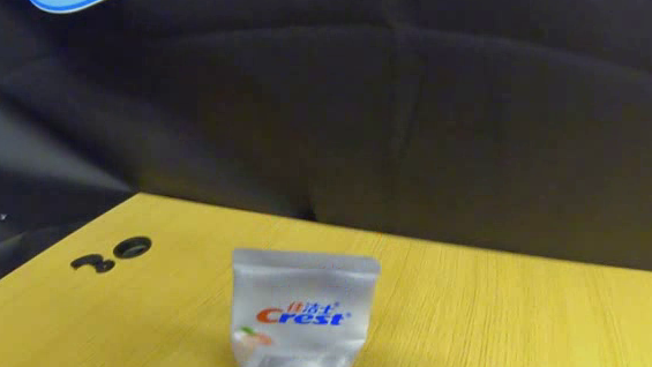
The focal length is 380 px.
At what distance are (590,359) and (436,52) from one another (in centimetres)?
30.0

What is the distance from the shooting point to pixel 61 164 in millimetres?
491

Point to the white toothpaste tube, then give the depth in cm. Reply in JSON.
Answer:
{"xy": [304, 321], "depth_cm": 11.1}

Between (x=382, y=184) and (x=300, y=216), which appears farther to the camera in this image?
(x=300, y=216)

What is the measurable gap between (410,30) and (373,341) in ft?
0.886

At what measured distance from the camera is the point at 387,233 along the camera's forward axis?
1.357 feet

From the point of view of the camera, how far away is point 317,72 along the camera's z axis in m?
0.302

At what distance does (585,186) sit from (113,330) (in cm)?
47.2

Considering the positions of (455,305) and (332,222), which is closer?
(455,305)

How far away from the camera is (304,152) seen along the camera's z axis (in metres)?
0.372

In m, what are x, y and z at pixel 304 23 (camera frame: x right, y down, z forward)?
(-0.015, -0.146, 0.273)

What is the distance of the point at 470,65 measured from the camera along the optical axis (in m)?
0.255

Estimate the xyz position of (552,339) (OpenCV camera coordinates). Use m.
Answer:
(0.191, 0.139, 0.240)

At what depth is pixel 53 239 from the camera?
54.2cm

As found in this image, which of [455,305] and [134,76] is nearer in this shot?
[455,305]

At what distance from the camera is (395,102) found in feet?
0.984

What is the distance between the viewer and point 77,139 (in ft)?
1.503

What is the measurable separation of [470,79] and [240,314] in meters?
0.250
